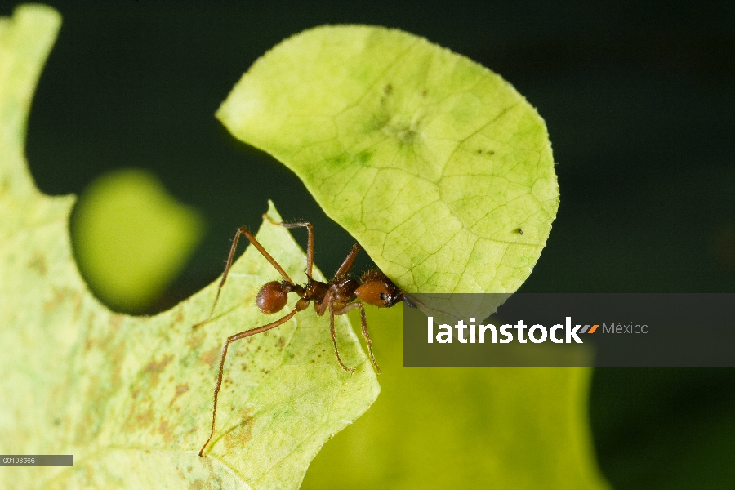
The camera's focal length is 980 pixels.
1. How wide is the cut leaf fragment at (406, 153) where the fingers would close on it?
~0.4 in.
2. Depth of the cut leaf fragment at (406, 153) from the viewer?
~1.8 in.
